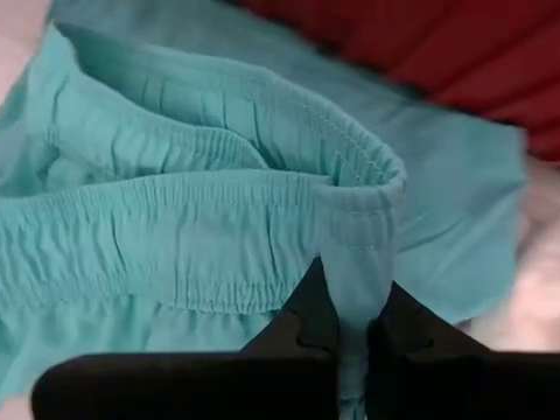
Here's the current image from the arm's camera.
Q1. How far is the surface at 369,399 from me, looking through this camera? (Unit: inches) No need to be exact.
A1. 3in.

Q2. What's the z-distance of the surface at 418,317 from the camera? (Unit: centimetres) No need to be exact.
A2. 7cm.

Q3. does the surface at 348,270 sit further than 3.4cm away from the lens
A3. Yes.

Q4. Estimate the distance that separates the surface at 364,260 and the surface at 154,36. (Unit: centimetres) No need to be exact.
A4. 24cm.

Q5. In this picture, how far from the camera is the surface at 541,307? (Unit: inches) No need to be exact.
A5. 10in.

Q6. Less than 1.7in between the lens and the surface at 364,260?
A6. No.

